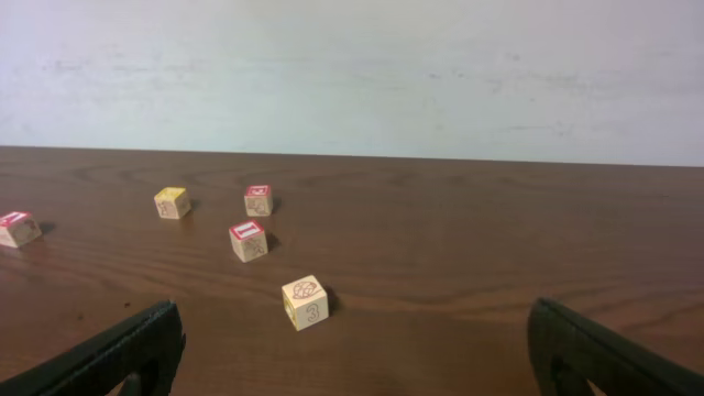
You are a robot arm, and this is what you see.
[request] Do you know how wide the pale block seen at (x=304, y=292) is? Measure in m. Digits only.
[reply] 0.04
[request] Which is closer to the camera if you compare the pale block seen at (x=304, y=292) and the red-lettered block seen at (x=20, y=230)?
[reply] pale block
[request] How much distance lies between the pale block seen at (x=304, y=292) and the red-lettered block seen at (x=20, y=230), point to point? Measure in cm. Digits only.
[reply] 36
